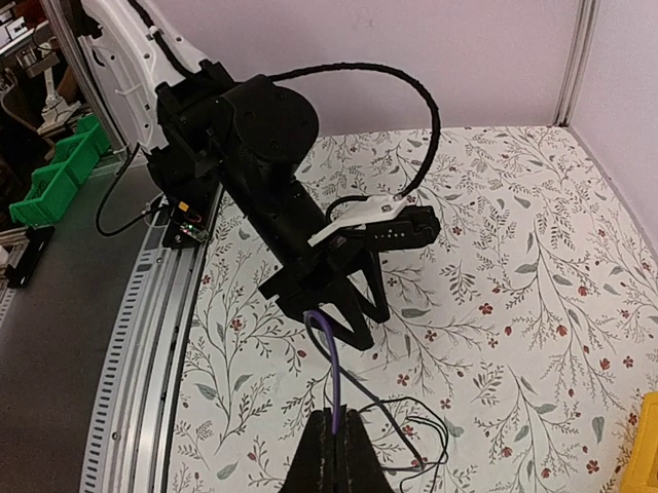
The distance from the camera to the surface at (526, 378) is 13.1in.
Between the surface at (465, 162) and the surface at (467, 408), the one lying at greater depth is the surface at (465, 162).
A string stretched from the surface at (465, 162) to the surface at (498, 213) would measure 4.9in.
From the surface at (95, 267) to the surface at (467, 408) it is 24.0in.
